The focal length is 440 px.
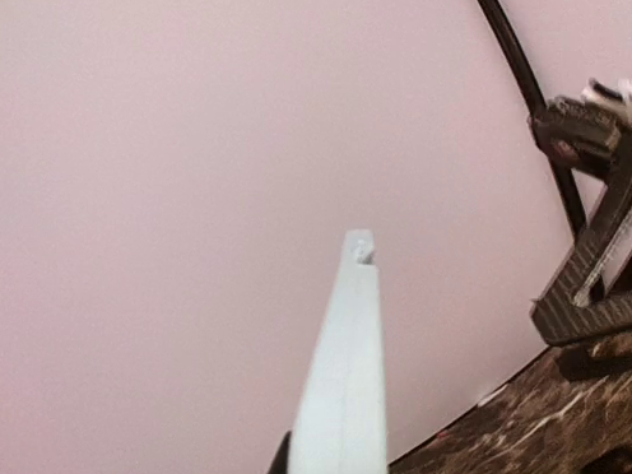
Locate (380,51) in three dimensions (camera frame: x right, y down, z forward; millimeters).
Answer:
(110, -313, 690)

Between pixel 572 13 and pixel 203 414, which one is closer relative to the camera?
pixel 203 414

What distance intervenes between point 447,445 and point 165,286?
1.610 feet

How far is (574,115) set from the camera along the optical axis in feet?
0.62

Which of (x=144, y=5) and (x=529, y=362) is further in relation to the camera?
(x=529, y=362)

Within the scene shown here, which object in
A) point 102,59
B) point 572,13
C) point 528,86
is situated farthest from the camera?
point 528,86

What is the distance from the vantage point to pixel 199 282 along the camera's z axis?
58.4 centimetres

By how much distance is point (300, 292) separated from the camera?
632 millimetres

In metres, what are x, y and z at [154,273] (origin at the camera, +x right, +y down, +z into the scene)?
(-0.218, 0.050, 0.564)

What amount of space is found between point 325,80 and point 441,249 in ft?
1.10

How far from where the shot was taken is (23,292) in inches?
19.69

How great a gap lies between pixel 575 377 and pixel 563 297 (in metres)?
0.10

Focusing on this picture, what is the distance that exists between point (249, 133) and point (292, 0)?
0.24 meters

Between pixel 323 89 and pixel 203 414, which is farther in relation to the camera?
pixel 323 89

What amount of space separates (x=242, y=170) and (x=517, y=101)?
579 millimetres

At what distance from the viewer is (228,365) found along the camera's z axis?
592mm

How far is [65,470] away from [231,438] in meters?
0.26

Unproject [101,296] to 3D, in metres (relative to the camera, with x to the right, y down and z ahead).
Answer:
(-0.288, 0.082, 0.538)

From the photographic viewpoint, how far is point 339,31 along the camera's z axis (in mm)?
666

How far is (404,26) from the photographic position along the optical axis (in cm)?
70.9

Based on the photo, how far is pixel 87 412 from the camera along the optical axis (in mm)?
521

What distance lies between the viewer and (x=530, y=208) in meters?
0.80

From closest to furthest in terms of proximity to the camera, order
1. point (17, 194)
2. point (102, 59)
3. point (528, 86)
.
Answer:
1. point (17, 194)
2. point (102, 59)
3. point (528, 86)
